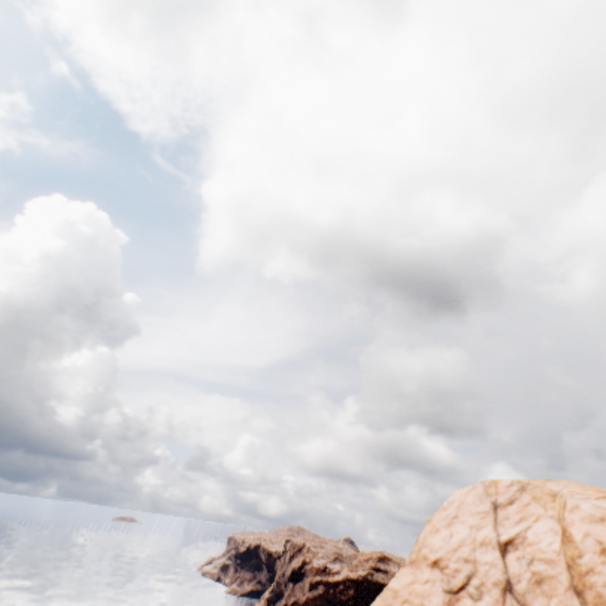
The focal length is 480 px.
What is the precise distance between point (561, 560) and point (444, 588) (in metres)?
11.9

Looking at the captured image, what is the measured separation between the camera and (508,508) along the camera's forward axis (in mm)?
45618

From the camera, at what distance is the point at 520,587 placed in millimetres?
38926

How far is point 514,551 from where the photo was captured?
41.4m

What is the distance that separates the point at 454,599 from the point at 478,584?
8.73 ft

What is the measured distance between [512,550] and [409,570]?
11324 mm

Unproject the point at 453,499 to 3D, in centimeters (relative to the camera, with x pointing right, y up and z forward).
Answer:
(1581, -2134, 5122)

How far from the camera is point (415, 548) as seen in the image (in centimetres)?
4969

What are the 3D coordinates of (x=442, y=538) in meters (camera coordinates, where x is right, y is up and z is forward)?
(13.75, -23.83, 47.80)

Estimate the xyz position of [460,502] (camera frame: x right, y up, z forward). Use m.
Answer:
(16.23, -21.18, 50.12)

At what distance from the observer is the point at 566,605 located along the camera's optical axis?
3419 centimetres

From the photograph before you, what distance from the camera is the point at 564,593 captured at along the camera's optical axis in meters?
34.7

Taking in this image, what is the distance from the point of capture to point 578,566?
34.5 meters

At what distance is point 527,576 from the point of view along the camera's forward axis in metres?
38.8

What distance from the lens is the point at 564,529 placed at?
37.2m
